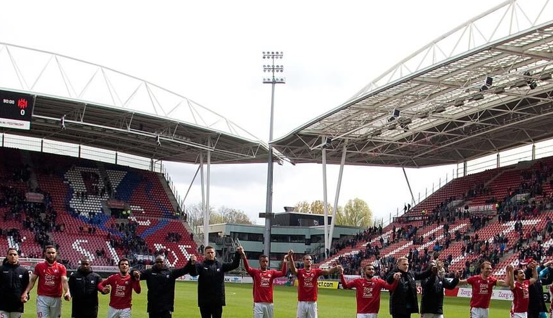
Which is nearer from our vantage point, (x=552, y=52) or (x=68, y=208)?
(x=552, y=52)

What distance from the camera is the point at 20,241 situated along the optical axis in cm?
5485

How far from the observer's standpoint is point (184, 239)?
6379 centimetres

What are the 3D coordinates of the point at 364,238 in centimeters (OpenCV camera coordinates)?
(808, 725, 6251)

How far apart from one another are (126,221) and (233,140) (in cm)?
1372

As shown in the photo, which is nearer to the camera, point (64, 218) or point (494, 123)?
point (494, 123)

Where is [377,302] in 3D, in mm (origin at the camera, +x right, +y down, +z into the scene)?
(1863, 2664, 12633)

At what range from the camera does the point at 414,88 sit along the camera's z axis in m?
38.3

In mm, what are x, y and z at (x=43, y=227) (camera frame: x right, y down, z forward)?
(-19259, 5668, 57438)

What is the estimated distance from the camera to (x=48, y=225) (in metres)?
57.9

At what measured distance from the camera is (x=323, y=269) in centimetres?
1337

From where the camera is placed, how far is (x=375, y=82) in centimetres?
4021

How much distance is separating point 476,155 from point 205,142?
79.3 ft

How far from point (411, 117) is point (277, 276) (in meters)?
32.9

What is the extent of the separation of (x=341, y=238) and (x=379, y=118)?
27.1m

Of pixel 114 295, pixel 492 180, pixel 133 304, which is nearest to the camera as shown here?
pixel 114 295

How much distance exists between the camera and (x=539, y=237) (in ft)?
142

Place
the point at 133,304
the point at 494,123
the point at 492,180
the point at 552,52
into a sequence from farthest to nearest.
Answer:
the point at 492,180 > the point at 494,123 > the point at 552,52 > the point at 133,304

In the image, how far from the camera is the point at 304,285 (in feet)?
42.3

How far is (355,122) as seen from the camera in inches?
1877

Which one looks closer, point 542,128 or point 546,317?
point 546,317

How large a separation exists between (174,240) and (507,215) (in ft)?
96.7

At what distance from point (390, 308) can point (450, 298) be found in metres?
26.1
